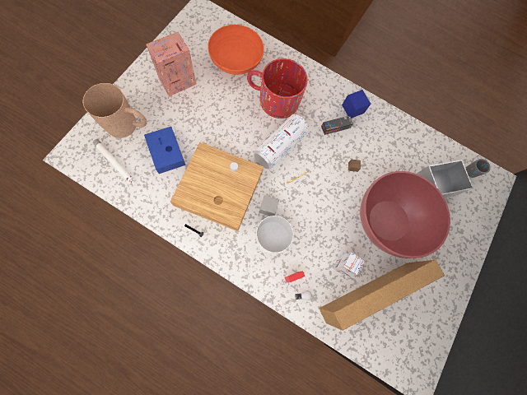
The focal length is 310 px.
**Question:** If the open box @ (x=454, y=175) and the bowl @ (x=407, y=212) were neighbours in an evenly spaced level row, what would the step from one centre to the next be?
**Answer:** Approx. 6 inches

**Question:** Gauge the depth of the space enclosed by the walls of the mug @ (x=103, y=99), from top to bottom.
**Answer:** Approx. 4 inches

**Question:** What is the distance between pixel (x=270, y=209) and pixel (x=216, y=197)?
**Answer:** Approx. 5 inches

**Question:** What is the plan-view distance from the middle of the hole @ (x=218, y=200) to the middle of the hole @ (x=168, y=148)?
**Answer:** Approx. 6 inches

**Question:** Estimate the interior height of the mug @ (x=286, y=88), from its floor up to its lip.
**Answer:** Approx. 3 inches

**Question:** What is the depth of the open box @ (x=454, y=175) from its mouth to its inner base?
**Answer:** Approx. 2 inches

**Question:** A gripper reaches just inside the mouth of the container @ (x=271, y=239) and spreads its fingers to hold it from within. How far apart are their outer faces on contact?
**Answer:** Approx. 3 inches

